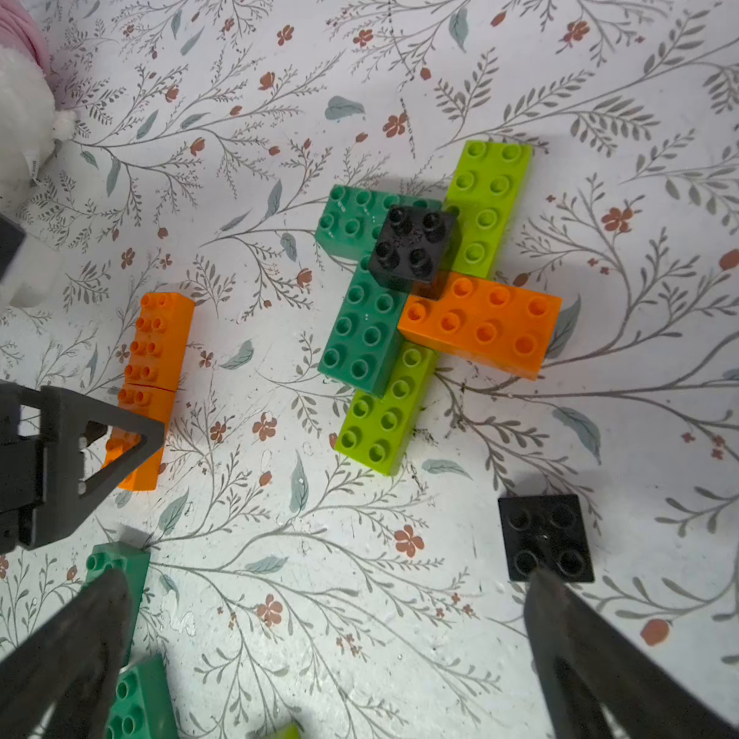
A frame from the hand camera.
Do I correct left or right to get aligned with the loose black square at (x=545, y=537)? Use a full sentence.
In the photo, the loose black square at (x=545, y=537) is found to the right of the gripper.

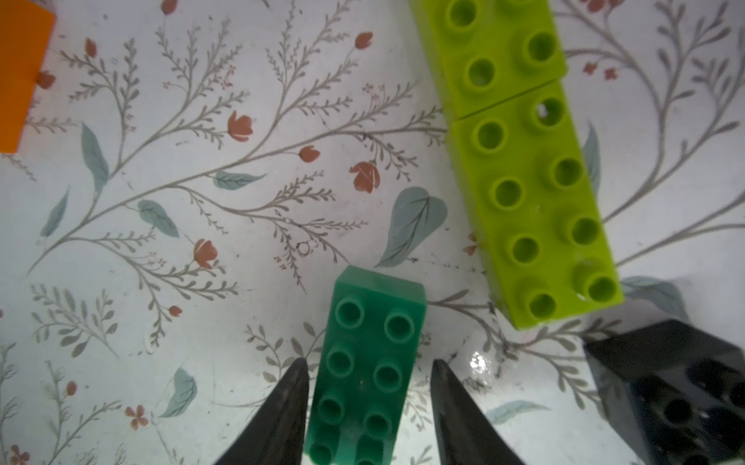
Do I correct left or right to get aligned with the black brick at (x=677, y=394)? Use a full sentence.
In the photo, the black brick at (x=677, y=394) is found to the right of the gripper.

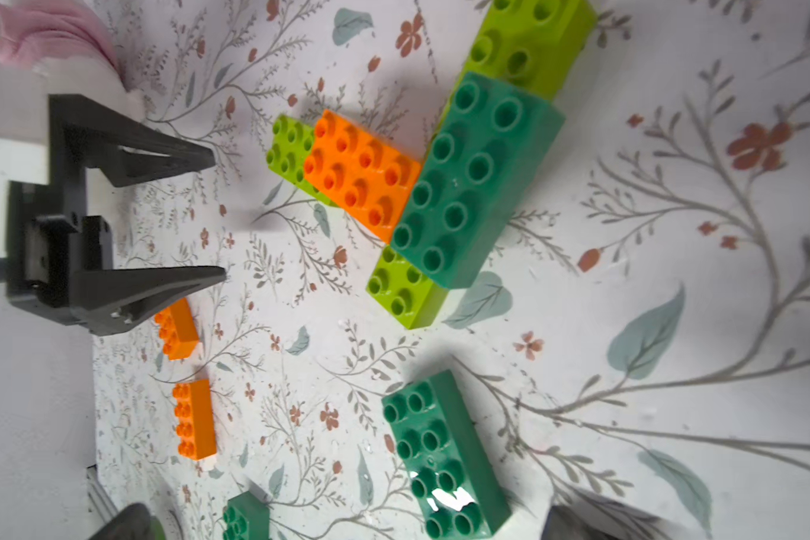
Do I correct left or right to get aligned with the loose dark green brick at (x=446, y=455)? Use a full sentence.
In the photo, the loose dark green brick at (x=446, y=455) is found to the right of the gripper.

